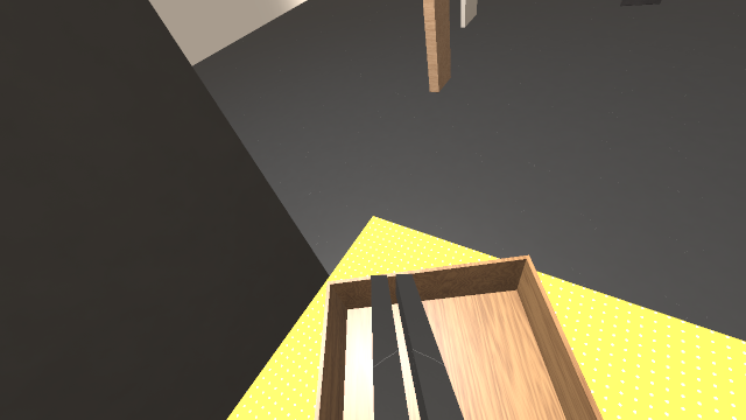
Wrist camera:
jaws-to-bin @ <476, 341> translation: 8 centimeters to the right; 9 centimeters down; 7 centimeters forward
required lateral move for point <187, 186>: left
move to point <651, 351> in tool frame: 20 centimeters to the right; 8 centimeters down; 4 centimeters forward
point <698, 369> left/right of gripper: right
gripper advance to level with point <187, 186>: 25 centimeters
